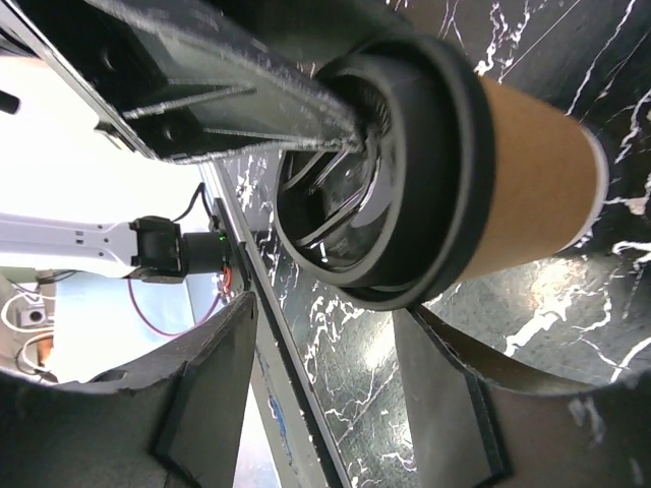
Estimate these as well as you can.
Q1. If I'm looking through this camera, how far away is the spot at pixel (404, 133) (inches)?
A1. 3.8

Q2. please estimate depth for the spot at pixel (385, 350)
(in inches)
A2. 11.1

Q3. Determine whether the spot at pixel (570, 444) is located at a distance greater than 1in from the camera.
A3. yep

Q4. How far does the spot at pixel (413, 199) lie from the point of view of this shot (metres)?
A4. 0.099

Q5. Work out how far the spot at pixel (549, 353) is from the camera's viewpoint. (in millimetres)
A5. 174

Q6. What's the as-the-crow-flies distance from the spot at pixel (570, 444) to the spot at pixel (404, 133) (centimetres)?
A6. 7.3

